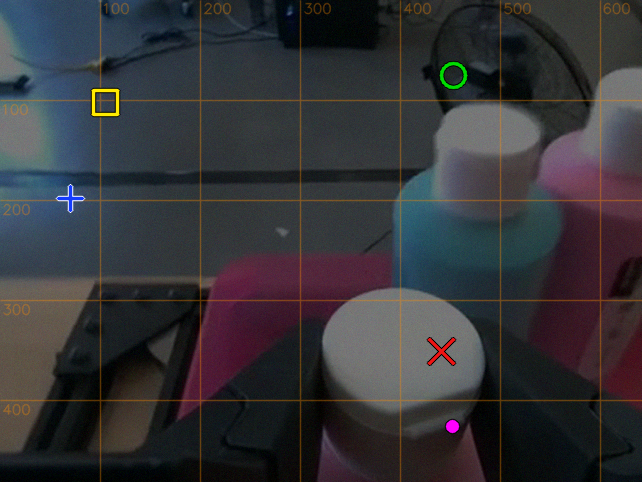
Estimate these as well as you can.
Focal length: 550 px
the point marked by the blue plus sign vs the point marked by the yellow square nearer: the point marked by the blue plus sign
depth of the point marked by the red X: 8.7 cm
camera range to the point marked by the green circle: 150.7 cm
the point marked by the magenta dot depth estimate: 8.4 cm
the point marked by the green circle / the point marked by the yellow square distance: 154.6 cm
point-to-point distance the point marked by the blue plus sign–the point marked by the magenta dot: 197.9 cm
